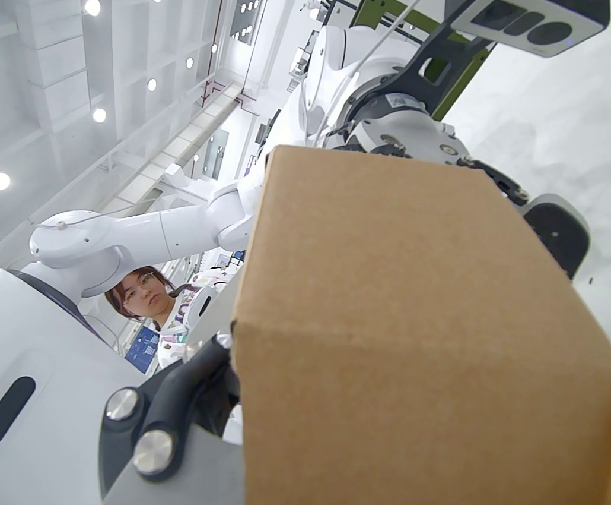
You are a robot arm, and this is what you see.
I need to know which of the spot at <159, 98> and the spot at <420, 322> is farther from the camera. spot at <159, 98>
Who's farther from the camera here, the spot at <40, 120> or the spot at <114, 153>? spot at <114, 153>
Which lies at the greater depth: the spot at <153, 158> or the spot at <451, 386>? spot at <153, 158>
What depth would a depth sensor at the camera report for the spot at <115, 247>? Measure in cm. 44
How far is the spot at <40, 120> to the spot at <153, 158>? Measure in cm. 183
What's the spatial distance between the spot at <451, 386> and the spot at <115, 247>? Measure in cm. 52
